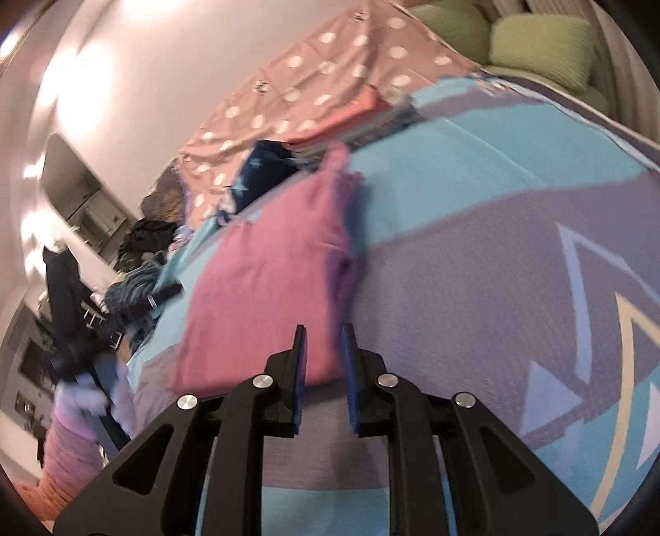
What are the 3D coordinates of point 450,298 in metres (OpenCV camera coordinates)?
(0.073, 0.018, 0.136)

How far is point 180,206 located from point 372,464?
1542mm

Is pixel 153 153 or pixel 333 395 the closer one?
pixel 333 395

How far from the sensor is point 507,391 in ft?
0.278

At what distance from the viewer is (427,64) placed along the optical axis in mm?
671

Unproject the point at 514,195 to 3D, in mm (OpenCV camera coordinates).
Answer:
(149, -58, 155)

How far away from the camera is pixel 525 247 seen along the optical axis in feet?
0.407

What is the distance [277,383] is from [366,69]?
109.7 centimetres

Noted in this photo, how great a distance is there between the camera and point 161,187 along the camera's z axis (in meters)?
1.294

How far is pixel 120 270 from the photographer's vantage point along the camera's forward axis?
3.904 ft

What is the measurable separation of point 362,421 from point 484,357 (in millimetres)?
79

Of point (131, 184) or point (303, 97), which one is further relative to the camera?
point (131, 184)

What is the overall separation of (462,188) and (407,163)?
9.5cm

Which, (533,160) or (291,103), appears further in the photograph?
(291,103)

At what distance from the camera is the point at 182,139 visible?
1.213 m

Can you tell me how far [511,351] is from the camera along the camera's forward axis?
9.6cm

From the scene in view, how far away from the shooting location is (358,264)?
0.663 feet
